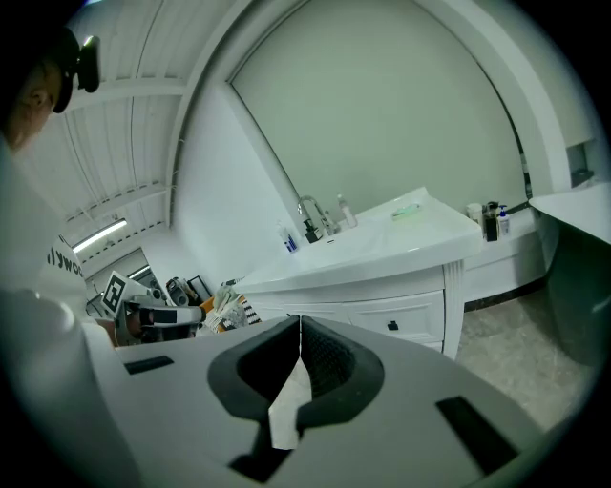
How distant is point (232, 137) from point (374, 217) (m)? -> 1.227
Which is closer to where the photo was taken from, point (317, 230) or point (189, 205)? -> point (317, 230)
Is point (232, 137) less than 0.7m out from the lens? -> No
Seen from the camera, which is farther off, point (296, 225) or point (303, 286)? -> point (296, 225)
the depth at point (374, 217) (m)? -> 0.643
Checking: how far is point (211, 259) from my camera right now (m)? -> 2.203
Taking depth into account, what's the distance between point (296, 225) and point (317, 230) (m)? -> 0.210
